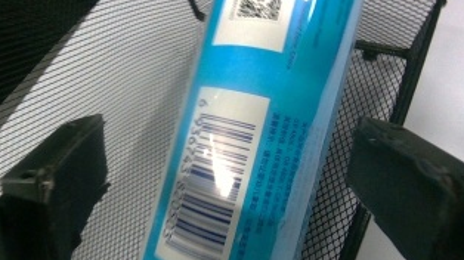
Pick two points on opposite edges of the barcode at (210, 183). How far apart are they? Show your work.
Physical size ≈ 2.4 cm
Edges: (175, 174), (244, 192)
Apparent size = √((244 − 175)² + (192 − 174)²) = 71 px
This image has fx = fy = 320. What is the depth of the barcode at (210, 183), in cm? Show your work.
Distance = focal length × physical size ÷ apparent size = 320 × 2.4 ÷ 71 = 10.8 cm
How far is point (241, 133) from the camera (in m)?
0.10
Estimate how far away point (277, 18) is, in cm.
10.5
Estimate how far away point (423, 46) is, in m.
0.15
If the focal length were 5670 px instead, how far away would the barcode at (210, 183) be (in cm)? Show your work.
Distance = focal length × physical size ÷ apparent size = 5670 × 2.4 ÷ 71 = 191.7 cm
